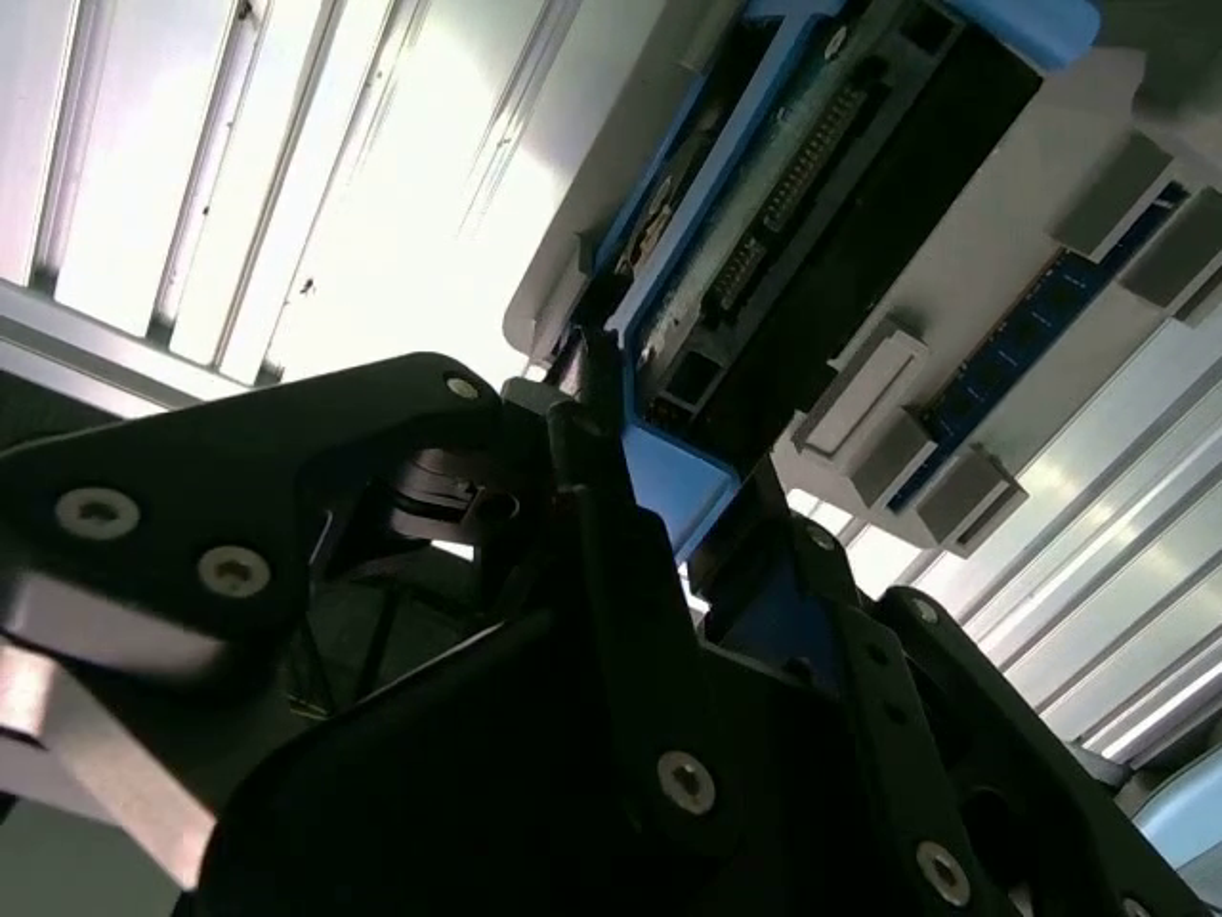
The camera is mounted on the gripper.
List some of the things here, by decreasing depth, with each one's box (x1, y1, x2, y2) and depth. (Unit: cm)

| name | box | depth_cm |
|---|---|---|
| light blue plastic part | [607, 15, 819, 355] | 12.3 |
| light blue plastic part | [622, 422, 741, 564] | 12.3 |

